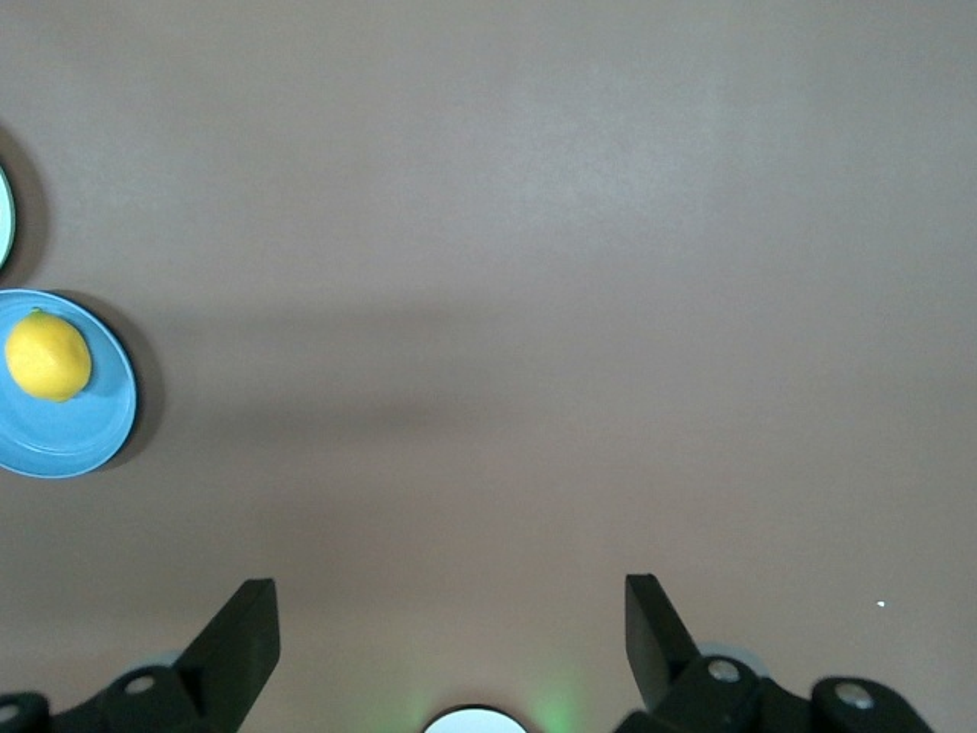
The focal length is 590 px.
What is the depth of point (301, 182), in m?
0.57
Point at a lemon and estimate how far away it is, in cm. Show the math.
Position in the image: (49, 356)
Endpoints: (20, 386), (76, 330)
Size in the image = √((76 - 20)² + (386 - 330)²) = 79 px
Actual size ≈ 7.1 cm
Depth = focal length × actual size / size in the image = 590 × 7.1 / 79 = 53.0 cm
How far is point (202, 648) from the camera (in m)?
0.12
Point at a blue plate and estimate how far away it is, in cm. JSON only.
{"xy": [77, 440], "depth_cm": 62.5}
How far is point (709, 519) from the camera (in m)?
0.65
